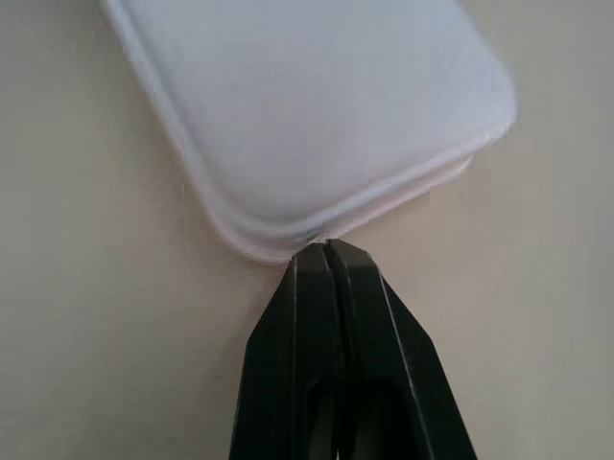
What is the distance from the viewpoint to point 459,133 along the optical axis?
3.90 inches

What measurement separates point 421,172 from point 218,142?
0.164ft

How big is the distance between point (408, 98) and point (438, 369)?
0.069 m

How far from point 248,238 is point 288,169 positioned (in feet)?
0.061

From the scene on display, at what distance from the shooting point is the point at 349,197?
0.089 metres

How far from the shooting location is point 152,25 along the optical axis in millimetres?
95

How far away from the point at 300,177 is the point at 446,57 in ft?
0.182

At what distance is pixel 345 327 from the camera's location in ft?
0.205

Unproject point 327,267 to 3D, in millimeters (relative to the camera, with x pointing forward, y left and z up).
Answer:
(74, -5, -8)

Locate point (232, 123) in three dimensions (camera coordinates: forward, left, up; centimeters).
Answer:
(9.0, 1.7, 2.5)

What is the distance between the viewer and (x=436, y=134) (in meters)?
0.097

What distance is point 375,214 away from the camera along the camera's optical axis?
110 mm

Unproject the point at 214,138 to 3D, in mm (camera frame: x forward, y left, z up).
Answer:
(88, 20, 21)

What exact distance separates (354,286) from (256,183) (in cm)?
3.5

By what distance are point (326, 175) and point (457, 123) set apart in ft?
0.131

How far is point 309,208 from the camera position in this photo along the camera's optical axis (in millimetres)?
86

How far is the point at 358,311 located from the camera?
6.3 cm

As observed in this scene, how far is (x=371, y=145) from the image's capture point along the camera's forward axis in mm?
93
